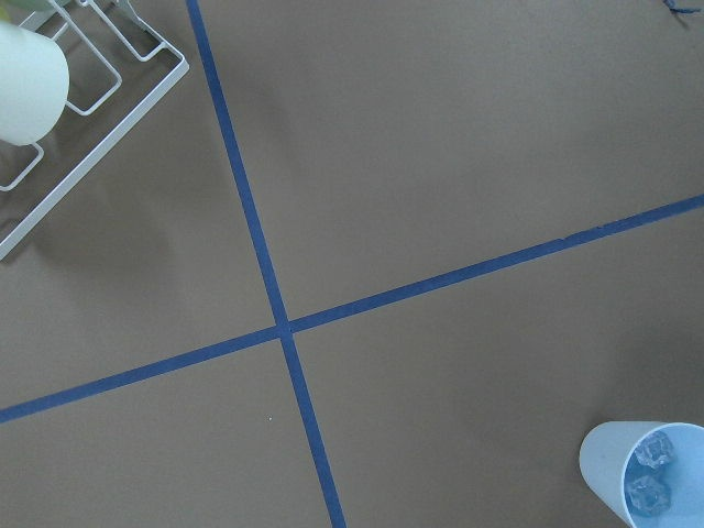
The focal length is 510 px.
What's the camera's distance to the spot at (70, 39)? Use a full sentence.

The distance from the camera to the spot at (70, 39) is 0.434 meters.

Taking depth into account, what's the distance between the spot at (70, 39) and the ice at (648, 491)? Use a full sentence.

distance from the spot at (70, 39) to the ice at (648, 491) is roughly 0.576 meters

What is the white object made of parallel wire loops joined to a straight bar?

It appears to be a white wire rack.

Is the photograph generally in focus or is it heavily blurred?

The photograph is generally in focus.

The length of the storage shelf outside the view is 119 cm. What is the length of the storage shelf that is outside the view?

The storage shelf is 119 cm long.

does the spot at (492, 268) sit further than 0.21 meters away from the lens

Yes

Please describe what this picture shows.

The picture shows a grey-brown surface crossed by two blue lines, with a white wire rack holding a pale cup at the upper left and a pale cup containing clear, ice-like pieces lying on its side at the lower right.

